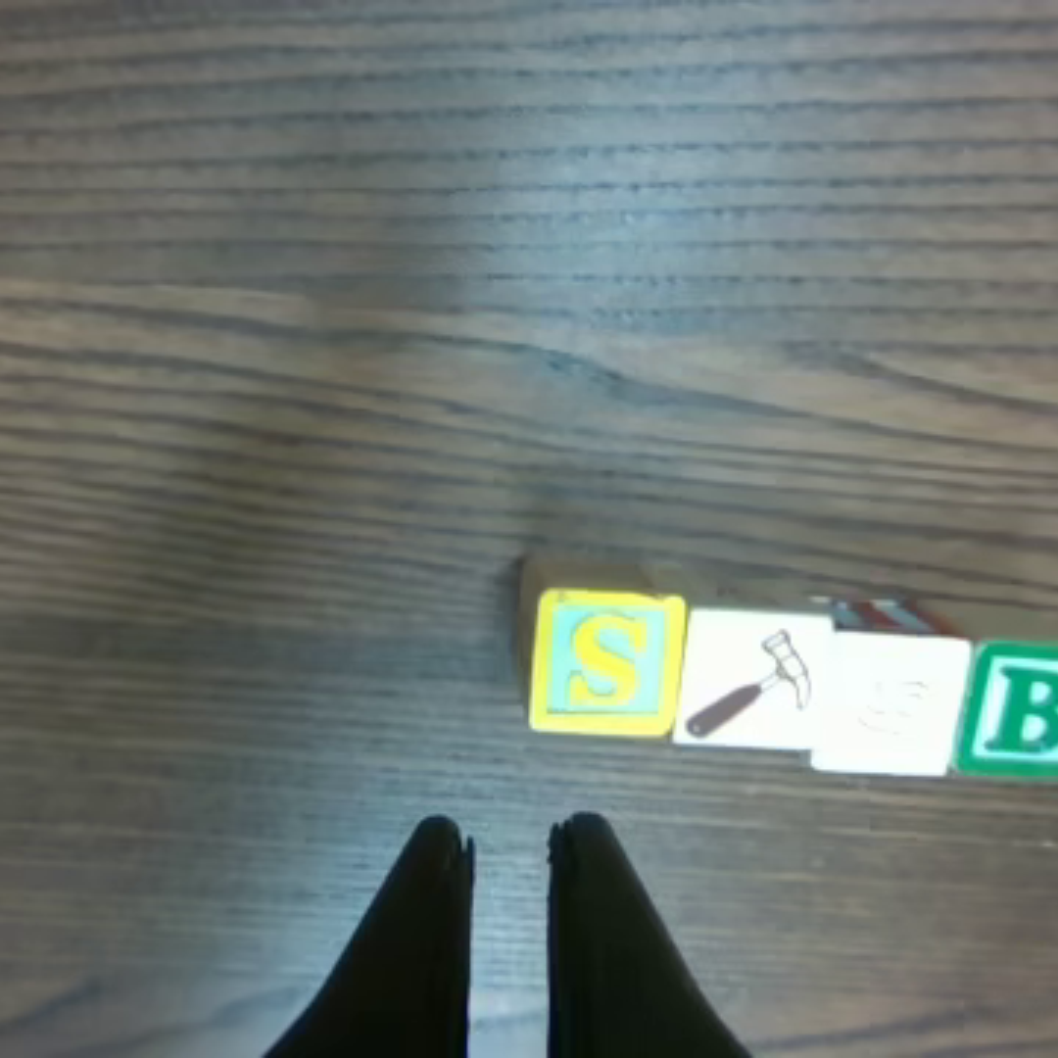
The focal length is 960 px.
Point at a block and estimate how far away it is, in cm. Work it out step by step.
Position in the image: (601, 612)
Edges: (525, 642), (680, 655)
Apparent size = √((680 − 525)² + (655 − 642)²) = 156 px
Real size ≈ 3.1 cm
Distance from the camera = focal length × real size / apparent size = 960 × 3.1 / 156 = 19.1 cm
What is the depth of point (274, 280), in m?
0.20
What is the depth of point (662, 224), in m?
0.20
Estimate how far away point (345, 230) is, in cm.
19.6
